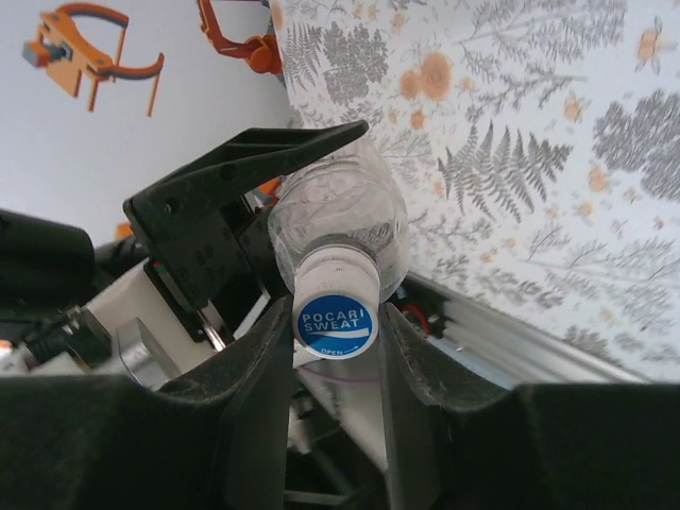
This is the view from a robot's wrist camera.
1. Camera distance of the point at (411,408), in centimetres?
I'd say 8.5 cm.
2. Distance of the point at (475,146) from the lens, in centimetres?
41.8 cm, roughly.
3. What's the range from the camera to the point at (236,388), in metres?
It's roughly 0.072 m from the lens.
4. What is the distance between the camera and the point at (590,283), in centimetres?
About 36.3 cm.
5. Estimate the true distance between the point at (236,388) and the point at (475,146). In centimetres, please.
It's about 40.0 cm.
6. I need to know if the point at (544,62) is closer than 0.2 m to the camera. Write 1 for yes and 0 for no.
0
